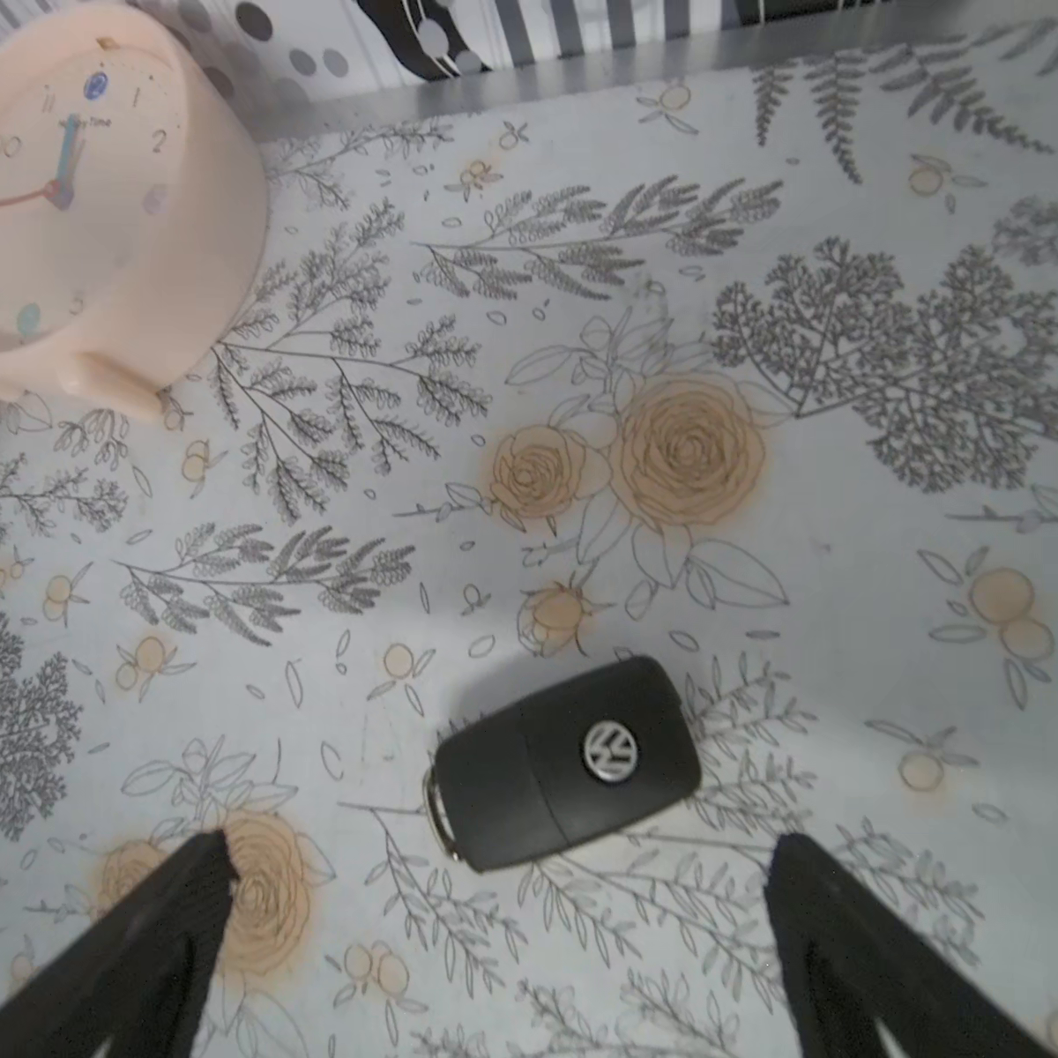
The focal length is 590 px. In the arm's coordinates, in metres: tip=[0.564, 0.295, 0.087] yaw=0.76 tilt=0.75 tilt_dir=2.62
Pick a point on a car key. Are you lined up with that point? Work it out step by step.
Car key: at (568, 765)
Going straight down, the gripper lands at: (553, 812)
Offset right in the picture: about 0.003 m
Offset up in the picture: about 0.009 m
Picture right, in the arm's axes = (cos(yaw), sin(yaw)) = (cos(0.76), sin(0.76)) = (0.725, 0.689)
Picture up, in the arm's axes = (-sin(yaw), cos(yaw)) = (-0.689, 0.725)
Move = offset right * picture right + offset up * picture up = 0.003 * (0.725, 0.689) + 0.009 * (-0.689, 0.725) = (-0.004, 0.009) m
Goal = tip + move = (0.564, 0.295) + (-0.004, 0.009) = (0.560, 0.304) m
Distance to move = sqrt((-0.004)^2 + 0.009^2) = 0.010 m
Lined up (within 0.02 m)? 0.010 < 0.02, so yes
